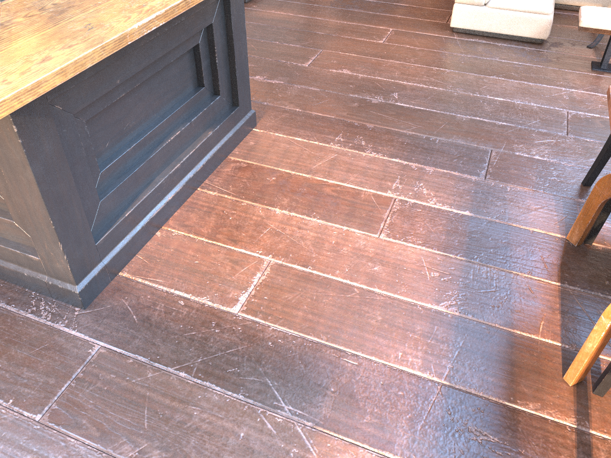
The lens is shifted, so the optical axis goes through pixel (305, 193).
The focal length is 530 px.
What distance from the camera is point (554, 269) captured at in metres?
2.29

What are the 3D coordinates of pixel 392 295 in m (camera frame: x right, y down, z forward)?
(0.36, 0.42, 2.17)

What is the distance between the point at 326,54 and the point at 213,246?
2.22 m

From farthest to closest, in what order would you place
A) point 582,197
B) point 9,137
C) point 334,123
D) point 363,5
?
point 363,5, point 334,123, point 582,197, point 9,137

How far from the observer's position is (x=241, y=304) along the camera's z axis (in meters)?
2.13

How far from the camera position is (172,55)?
242 centimetres

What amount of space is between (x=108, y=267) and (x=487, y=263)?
1.62 metres

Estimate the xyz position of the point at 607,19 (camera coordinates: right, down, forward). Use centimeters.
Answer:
(206, -119, 360)

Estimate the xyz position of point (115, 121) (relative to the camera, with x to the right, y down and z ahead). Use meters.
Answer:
(-0.80, -0.30, 2.22)

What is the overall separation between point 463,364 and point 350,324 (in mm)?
437

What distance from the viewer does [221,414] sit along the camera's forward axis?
1.76m

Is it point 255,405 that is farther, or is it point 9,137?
point 255,405

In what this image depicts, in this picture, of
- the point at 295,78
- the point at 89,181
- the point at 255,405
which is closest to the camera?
the point at 255,405

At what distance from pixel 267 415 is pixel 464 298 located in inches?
36.5

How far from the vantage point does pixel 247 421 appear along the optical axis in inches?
68.6

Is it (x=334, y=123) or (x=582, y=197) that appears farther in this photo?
(x=334, y=123)

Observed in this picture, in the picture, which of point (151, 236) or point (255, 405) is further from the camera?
point (151, 236)

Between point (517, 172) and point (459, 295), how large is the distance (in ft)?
3.32

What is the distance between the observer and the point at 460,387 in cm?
184

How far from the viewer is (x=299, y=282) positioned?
223 centimetres

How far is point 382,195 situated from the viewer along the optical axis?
2.69m

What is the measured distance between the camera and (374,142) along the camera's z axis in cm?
309

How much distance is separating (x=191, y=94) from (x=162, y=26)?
543 millimetres
